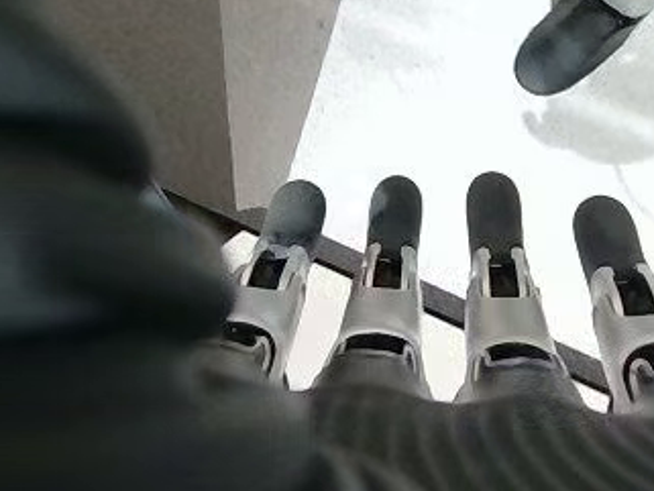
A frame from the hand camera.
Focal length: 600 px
Prompt: In terms of depth, which comes first from the camera: the spot at pixel (612,31) or the spot at pixel (263,308)?
Response: the spot at pixel (263,308)

Prompt: How far is the spot at pixel (652,204) from me, looking through this camera? (Unit: centimetres)
Response: about 53.8 cm

Prompt: Distance between the spot at pixel (652,204) and the spot at pixel (551,274) please
(Unit: centimetres)
Response: about 11.6 cm

Prompt: Depth reading at the spot at pixel (530,104)? (Unit: centimetres)
Response: about 55.0 cm

Prompt: How far is the spot at pixel (263,308) away from the spot at pixel (612,31)? (Unit: centimetres)
Response: about 46.4 cm

Prompt: What's the distance from my viewpoint to the spot at pixel (551,274)? (Unit: centimetres)
Response: about 58.9 cm

Prompt: Give me the depth of the spot at pixel (331,182). (Unit: centimetres)
Response: about 65.0 cm

